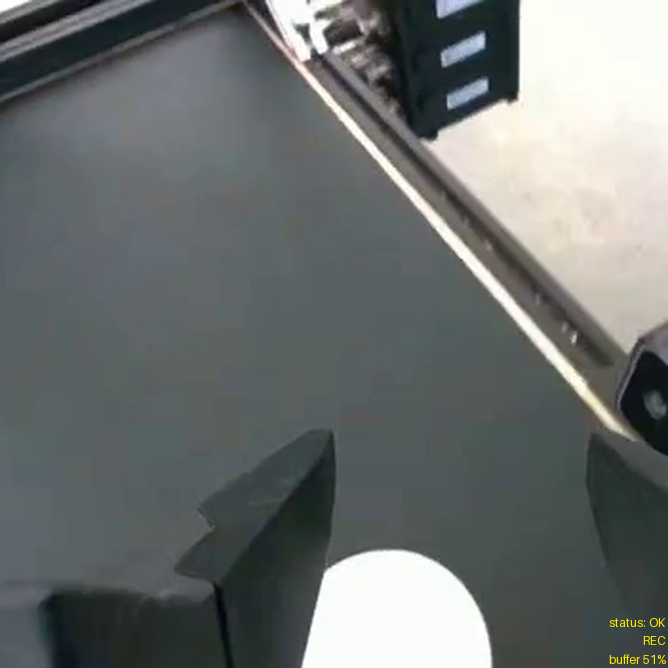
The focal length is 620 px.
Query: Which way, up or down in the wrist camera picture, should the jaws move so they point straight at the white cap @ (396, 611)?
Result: down
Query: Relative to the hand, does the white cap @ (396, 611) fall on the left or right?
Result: left
